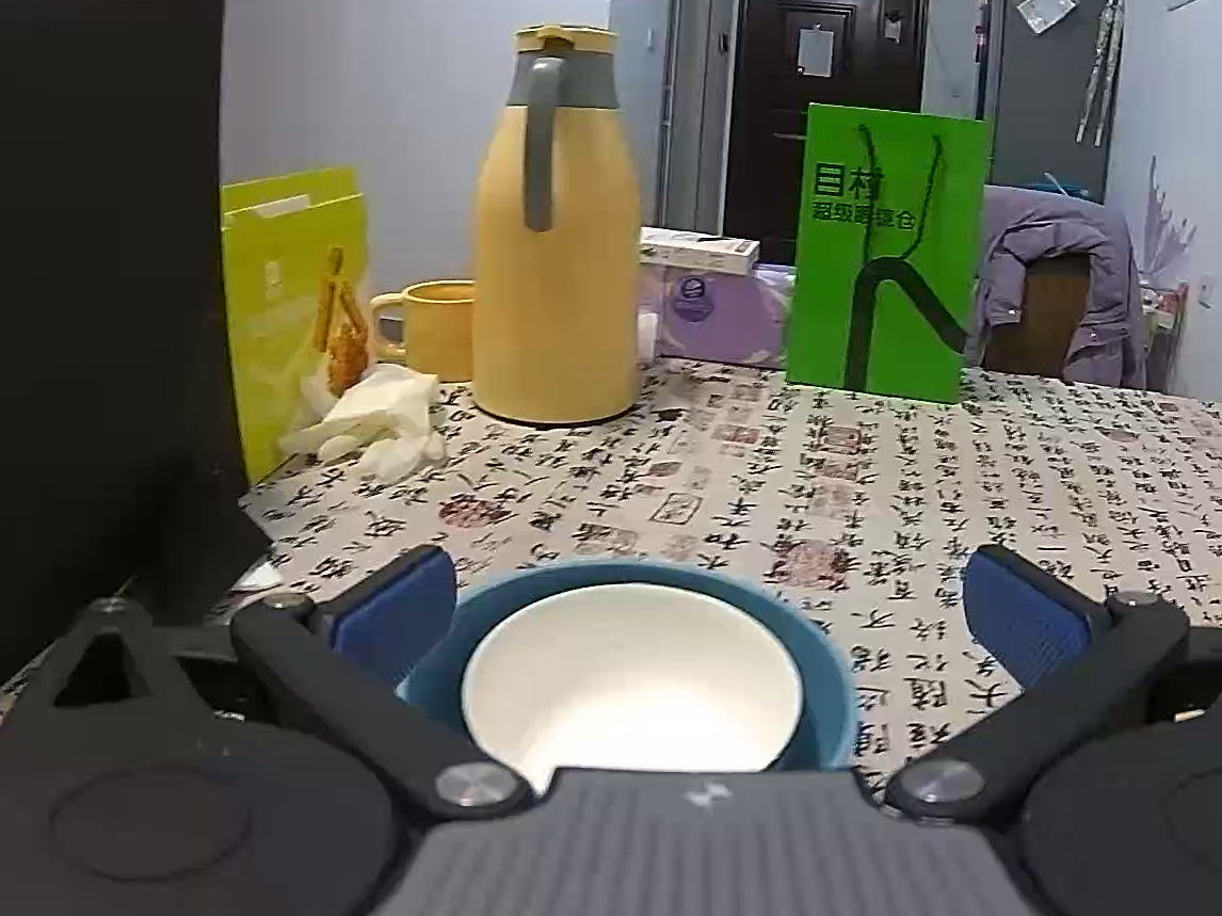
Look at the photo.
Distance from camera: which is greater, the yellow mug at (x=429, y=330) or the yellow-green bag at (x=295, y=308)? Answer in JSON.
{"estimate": "yellow mug"}

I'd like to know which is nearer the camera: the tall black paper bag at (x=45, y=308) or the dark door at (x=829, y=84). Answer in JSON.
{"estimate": "tall black paper bag"}

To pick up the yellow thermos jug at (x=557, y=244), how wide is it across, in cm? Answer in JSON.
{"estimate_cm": 14}

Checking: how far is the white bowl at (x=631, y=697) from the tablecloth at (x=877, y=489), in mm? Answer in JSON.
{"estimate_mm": 317}

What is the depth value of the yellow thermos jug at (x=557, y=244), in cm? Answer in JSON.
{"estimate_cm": 60}

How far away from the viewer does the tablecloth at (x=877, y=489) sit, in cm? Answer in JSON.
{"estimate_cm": 57}

